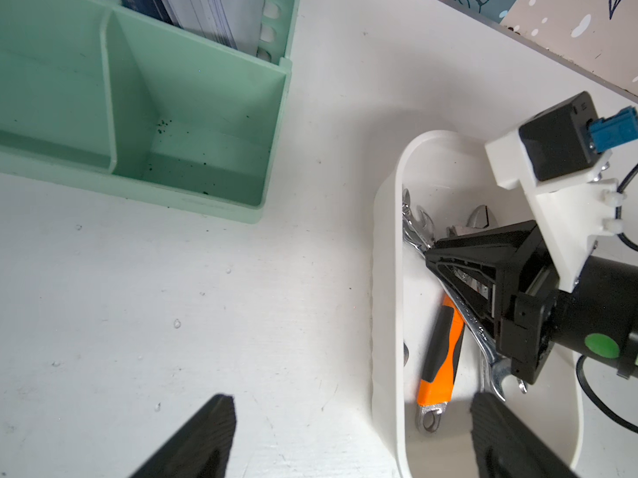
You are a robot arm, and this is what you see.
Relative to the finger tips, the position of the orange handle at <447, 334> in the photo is higher.
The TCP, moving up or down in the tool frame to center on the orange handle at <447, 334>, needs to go 10.0 cm down.
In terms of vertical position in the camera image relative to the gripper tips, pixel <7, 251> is further up.
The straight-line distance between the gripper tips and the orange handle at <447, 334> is 18.6 cm.
